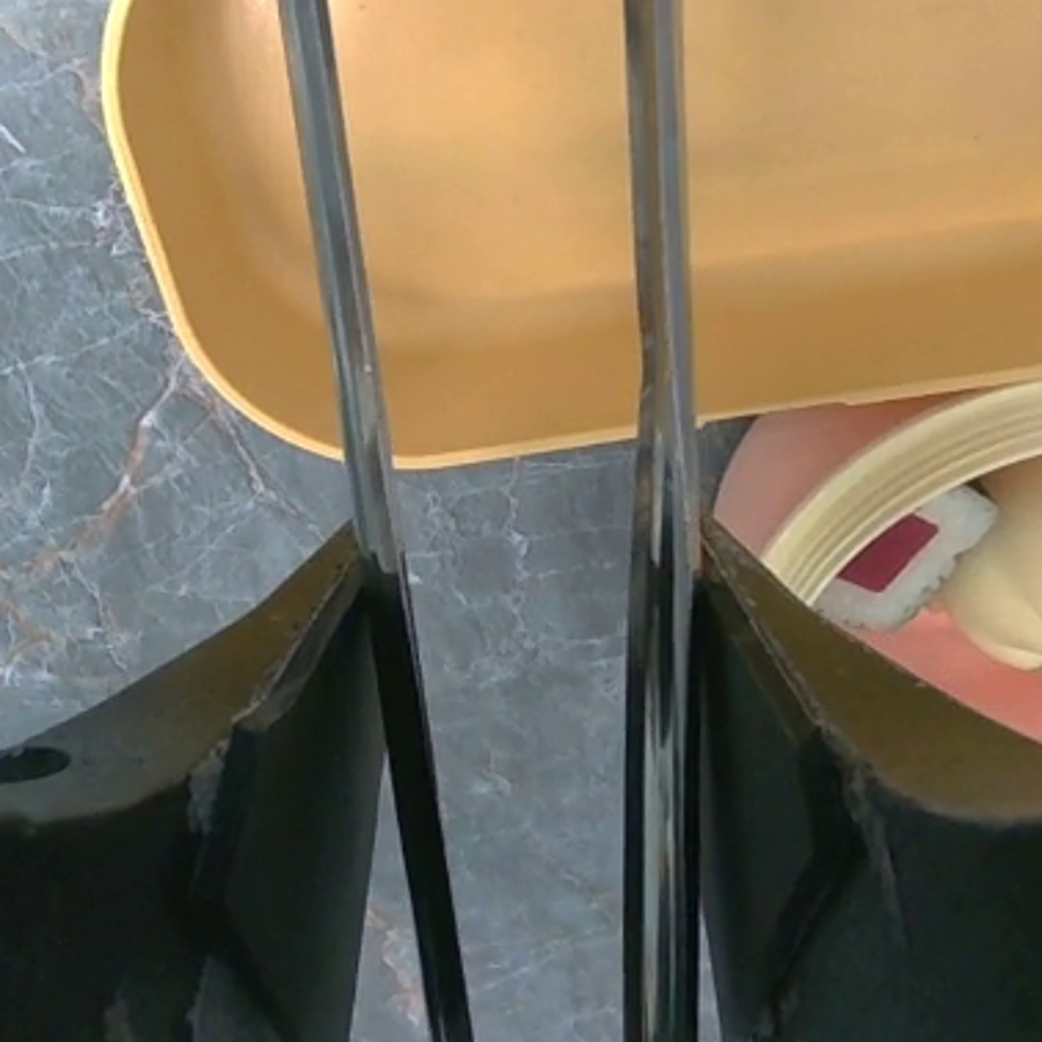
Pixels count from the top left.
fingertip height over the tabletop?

95 millimetres.

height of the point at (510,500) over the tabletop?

0 millimetres.

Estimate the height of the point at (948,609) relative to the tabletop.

26 millimetres.

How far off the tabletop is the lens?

209 millimetres.

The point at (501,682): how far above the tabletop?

0 millimetres.

